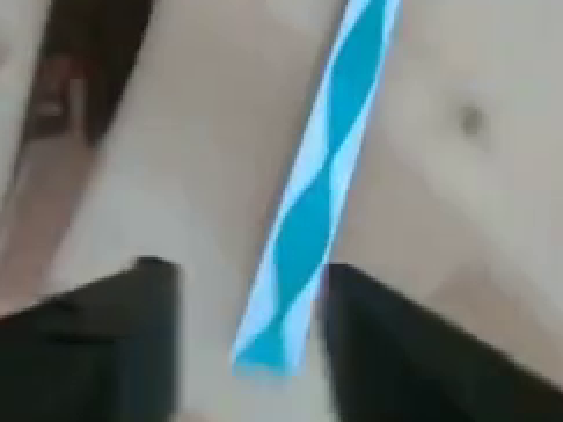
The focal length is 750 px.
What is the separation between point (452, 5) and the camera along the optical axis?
0.14 metres

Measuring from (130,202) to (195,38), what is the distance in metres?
0.04

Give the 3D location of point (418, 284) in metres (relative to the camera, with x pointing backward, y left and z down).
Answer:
(-0.160, -0.027, 0.015)

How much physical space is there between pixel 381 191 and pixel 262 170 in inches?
0.93

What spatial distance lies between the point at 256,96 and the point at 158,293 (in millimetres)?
60

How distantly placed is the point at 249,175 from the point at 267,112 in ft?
0.04

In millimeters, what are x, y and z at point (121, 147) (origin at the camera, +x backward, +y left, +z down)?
(-143, 31, -12)

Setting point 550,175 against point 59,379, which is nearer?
point 59,379

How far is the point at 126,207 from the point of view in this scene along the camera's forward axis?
0.486ft

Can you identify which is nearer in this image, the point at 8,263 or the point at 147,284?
the point at 147,284

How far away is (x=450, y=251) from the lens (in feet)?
0.52

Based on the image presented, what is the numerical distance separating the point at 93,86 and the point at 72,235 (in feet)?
0.10

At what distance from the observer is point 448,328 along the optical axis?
0.09 meters

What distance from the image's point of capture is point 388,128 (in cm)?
14.7

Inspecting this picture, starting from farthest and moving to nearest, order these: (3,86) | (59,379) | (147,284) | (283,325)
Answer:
(283,325), (3,86), (147,284), (59,379)

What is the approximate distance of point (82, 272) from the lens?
0.500 ft

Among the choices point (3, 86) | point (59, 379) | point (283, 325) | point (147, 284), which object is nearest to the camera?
point (59, 379)

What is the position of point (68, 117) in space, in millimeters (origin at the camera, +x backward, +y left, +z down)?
(-140, 41, -18)

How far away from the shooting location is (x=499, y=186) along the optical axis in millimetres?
154

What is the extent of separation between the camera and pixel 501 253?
15.9 centimetres

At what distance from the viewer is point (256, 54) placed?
13.9 centimetres

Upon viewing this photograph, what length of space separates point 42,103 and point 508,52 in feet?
0.29

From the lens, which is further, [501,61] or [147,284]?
[501,61]
